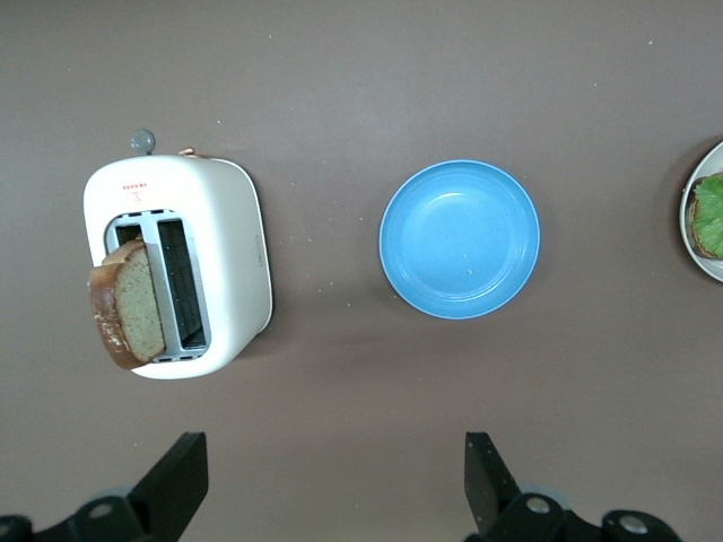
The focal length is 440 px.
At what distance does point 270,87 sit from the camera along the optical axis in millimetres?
537

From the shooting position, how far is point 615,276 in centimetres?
56.8

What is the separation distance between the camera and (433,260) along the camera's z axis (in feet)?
1.855

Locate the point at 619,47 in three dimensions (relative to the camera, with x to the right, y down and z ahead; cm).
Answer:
(30.2, -27.1, 51.6)

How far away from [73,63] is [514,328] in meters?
0.655

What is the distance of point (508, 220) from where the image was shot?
54.9 centimetres

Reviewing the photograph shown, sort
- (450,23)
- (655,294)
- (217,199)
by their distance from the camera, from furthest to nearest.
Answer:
(655,294)
(450,23)
(217,199)

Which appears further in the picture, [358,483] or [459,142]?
[358,483]

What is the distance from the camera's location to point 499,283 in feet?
1.847

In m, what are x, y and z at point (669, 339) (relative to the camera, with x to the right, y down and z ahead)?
(0.407, 0.085, 0.581)

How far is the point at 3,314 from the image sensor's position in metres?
0.607

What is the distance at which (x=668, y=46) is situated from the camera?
514 mm

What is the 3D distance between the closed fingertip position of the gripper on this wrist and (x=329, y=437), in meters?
0.493

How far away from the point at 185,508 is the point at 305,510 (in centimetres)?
58.8

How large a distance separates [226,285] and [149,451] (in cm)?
37.3

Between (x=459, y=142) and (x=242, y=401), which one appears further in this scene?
(x=242, y=401)

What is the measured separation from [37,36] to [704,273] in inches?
35.09

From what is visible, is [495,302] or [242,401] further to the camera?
[242,401]

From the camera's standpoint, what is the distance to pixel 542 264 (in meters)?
0.569

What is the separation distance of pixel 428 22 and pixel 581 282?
37.8 centimetres

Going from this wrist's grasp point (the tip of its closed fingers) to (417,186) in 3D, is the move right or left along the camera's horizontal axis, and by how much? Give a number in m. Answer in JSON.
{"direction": "right", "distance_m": 0.075}

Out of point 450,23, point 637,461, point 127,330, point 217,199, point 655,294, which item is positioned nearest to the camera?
point 127,330

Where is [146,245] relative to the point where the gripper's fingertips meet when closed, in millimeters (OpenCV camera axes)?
(-201, -91, 256)

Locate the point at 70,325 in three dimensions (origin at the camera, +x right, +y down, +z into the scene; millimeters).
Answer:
(-412, 70, 607)

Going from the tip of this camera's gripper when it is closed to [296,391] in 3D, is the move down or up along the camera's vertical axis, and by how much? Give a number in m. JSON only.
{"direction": "down", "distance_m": 0.100}

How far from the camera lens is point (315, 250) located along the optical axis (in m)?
0.575

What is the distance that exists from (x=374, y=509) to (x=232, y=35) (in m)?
0.673
